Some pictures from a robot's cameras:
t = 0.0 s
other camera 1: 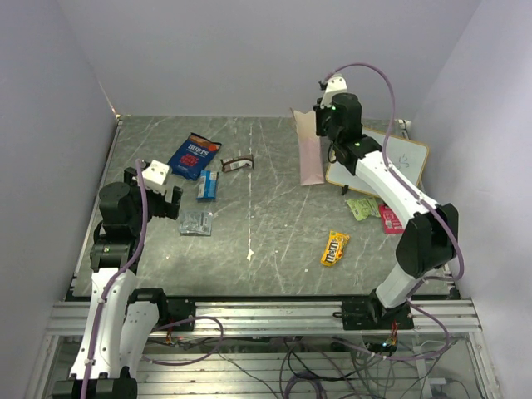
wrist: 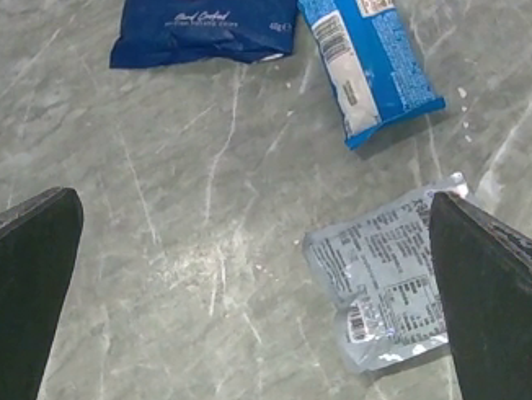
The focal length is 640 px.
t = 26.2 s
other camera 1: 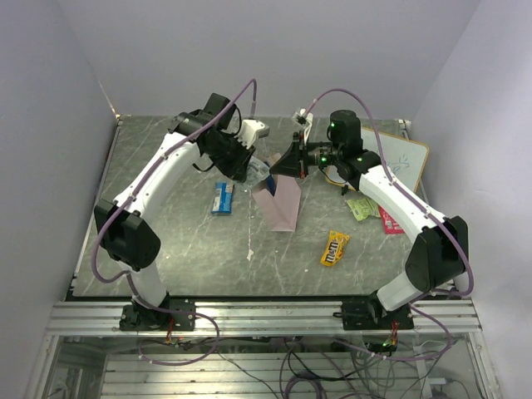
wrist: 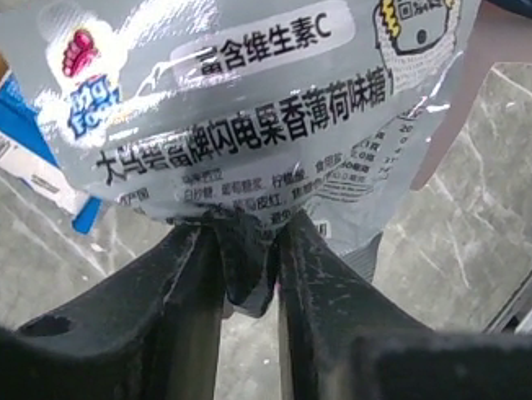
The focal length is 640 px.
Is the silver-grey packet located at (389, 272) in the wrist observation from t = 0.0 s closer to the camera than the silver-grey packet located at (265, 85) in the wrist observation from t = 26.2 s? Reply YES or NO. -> NO
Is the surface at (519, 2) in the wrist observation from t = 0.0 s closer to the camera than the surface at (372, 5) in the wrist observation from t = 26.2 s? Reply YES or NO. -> NO
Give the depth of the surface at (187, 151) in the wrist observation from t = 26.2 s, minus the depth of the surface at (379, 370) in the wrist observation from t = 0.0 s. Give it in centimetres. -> -25 centimetres
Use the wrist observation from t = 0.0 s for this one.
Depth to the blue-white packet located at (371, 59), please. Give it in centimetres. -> 39 centimetres
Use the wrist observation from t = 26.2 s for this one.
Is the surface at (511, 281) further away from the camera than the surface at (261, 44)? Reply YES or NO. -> YES
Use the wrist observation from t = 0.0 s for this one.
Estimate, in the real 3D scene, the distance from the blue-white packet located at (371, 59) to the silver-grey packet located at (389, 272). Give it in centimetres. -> 13 centimetres
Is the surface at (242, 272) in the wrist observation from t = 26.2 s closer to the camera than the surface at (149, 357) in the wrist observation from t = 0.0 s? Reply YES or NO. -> YES
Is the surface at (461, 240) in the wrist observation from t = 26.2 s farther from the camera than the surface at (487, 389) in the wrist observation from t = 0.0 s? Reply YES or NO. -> YES
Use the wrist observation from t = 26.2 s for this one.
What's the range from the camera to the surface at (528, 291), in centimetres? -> 43 centimetres
